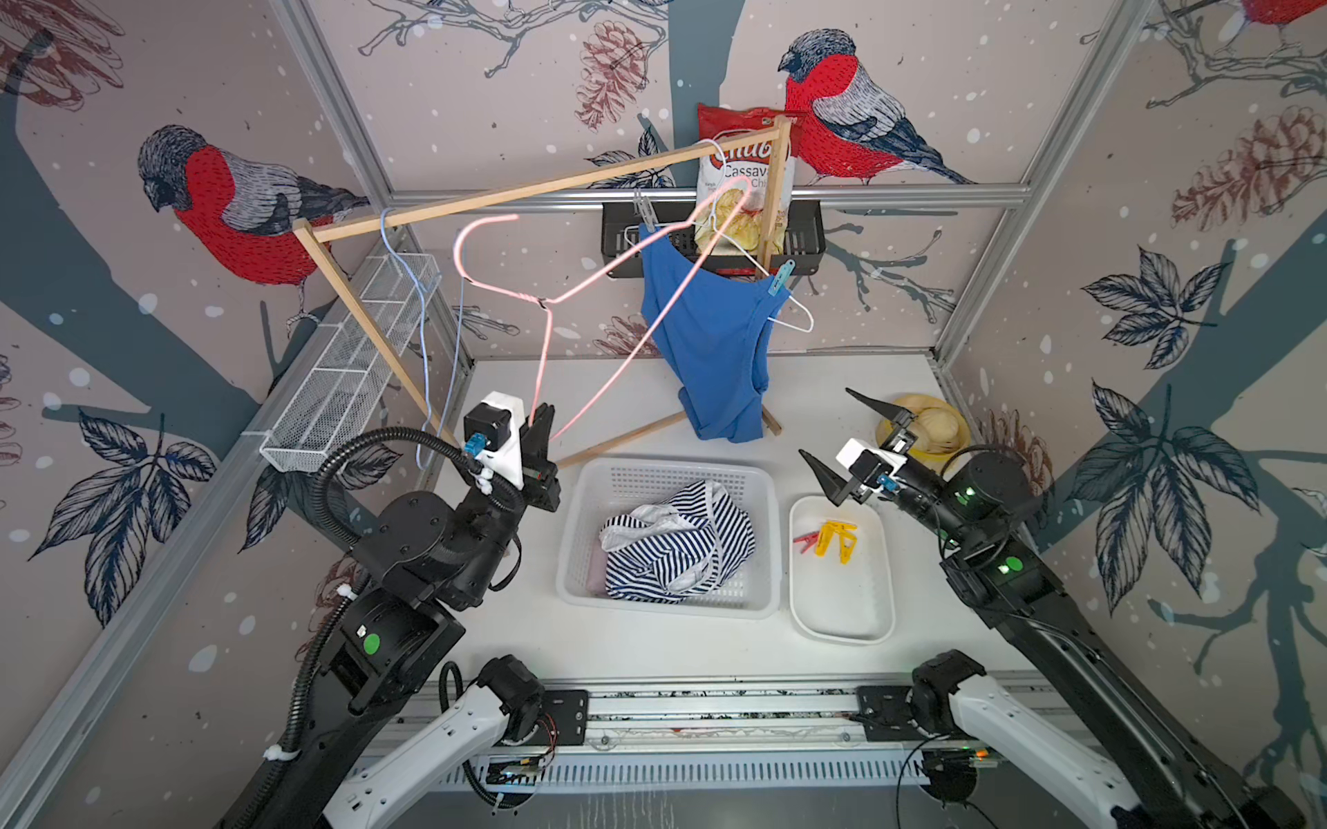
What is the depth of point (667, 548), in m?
0.774
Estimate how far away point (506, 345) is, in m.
1.253
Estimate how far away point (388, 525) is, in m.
0.382
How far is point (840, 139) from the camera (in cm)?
90.2
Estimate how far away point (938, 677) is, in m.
0.660
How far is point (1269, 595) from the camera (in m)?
0.594
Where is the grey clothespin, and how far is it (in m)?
(651, 220), 0.817 m
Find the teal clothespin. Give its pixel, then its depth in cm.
(782, 275), 70.9 cm
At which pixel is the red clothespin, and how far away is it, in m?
(808, 540), 0.922 m
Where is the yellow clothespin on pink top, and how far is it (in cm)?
(847, 539), 93.4 cm
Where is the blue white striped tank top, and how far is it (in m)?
(688, 546), 0.777 m
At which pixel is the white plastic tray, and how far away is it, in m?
(853, 601), 0.864 m
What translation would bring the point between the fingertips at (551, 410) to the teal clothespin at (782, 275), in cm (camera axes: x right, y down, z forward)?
28.7, -18.8, 15.1
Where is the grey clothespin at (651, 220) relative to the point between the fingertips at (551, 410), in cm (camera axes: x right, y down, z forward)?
9.7, -30.3, 25.9
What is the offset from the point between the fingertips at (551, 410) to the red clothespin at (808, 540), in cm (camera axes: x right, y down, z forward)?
38.1, 24.7, 36.5
